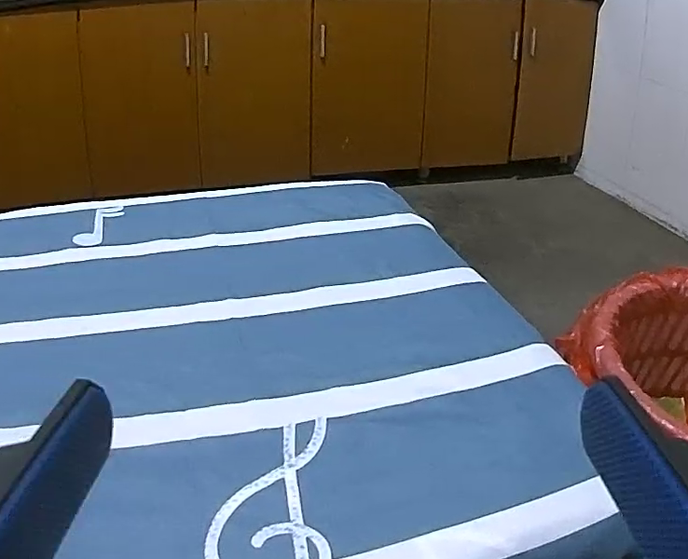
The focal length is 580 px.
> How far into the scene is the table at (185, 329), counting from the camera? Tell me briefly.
It's 0.44 m away.
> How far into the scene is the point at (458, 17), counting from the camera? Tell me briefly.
It's 1.84 m away.
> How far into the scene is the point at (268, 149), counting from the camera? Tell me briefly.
It's 1.91 m away.
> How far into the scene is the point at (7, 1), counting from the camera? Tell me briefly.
It's 1.42 m away.
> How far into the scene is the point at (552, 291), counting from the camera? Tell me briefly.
It's 1.48 m away.
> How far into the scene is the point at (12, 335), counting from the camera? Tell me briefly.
It's 0.41 m away.
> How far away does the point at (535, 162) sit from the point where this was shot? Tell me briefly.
It's about 2.33 m away.
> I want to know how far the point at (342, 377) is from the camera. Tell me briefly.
Depth: 0.39 m.
